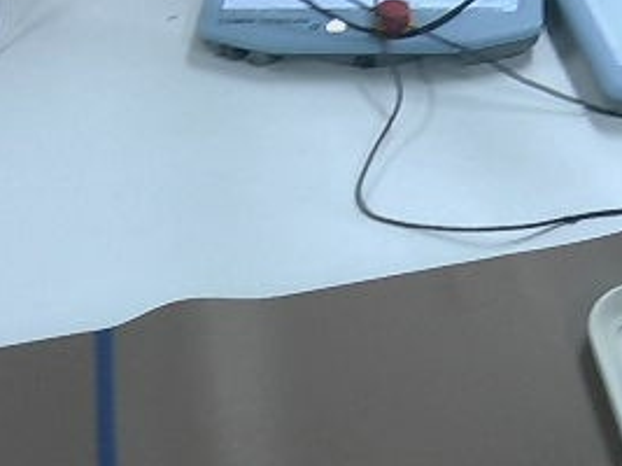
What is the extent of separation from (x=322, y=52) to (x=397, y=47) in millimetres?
63

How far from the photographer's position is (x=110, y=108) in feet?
3.05

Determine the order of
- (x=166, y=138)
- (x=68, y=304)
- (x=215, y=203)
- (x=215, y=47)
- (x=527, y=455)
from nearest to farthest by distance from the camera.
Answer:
(x=527, y=455) < (x=68, y=304) < (x=215, y=203) < (x=166, y=138) < (x=215, y=47)

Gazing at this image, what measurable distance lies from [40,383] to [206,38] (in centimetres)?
43.5

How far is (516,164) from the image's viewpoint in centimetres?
83.5

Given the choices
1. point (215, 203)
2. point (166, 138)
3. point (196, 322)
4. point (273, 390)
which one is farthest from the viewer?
point (166, 138)

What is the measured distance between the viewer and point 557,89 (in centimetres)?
89.4

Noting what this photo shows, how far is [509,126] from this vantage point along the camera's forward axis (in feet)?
2.84

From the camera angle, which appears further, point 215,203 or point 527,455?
point 215,203

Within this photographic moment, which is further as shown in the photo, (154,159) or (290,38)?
(290,38)

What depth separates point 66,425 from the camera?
0.57m

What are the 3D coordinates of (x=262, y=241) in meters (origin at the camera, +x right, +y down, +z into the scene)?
(-0.035, 0.006, 0.803)

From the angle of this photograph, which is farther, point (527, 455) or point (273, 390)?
point (273, 390)

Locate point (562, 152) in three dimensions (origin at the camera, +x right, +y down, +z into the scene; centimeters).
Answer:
(19.6, -6.3, 83.9)

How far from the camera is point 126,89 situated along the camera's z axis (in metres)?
0.95

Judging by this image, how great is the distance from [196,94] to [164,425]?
0.42 meters

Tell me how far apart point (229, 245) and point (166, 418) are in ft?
0.82

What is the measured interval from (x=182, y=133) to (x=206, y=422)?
0.38 metres

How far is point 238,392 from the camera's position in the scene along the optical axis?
578 millimetres

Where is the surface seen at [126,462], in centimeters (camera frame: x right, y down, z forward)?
(-9.3, 11.6, 55.2)

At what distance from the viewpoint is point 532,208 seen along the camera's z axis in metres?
0.80

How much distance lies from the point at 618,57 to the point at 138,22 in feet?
1.41

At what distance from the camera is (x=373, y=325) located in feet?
1.97
